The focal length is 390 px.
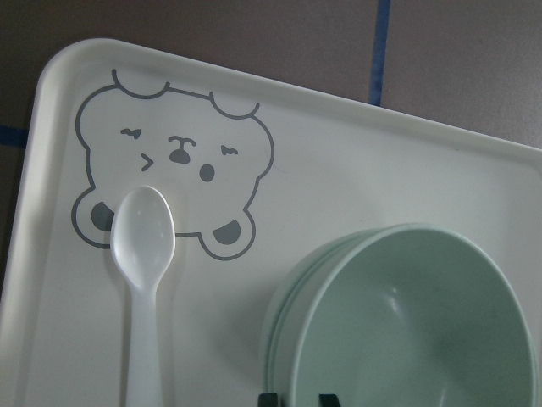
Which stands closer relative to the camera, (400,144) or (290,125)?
(290,125)

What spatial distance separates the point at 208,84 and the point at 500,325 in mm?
210

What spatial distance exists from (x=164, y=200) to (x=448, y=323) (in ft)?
0.567

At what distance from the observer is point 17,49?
0.671 feet

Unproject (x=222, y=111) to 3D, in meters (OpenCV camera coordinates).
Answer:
(-0.030, -0.057, 0.239)

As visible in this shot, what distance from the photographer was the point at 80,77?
0.699ft

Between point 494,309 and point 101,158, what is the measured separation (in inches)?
8.89

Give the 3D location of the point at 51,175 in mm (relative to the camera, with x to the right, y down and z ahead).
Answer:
(-116, -16, 207)

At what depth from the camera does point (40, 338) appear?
204 millimetres

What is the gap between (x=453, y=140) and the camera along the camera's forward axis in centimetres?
29.1

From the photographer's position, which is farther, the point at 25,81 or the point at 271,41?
the point at 271,41

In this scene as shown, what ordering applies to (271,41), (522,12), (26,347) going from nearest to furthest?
(26,347)
(271,41)
(522,12)

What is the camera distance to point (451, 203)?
29.2 cm

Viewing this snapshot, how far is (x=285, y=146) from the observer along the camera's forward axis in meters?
0.251

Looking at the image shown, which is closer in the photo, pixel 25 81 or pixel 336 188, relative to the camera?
pixel 25 81

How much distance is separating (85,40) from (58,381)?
0.181 metres

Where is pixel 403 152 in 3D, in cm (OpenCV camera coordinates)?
(9.3, -3.8, 27.9)

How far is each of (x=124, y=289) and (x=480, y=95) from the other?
0.289 meters

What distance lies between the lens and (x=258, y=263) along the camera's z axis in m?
0.243

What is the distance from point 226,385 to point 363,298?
0.097 metres

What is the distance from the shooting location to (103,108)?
0.714ft

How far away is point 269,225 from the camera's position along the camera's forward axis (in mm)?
247

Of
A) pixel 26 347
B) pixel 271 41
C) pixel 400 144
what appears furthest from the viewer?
pixel 400 144
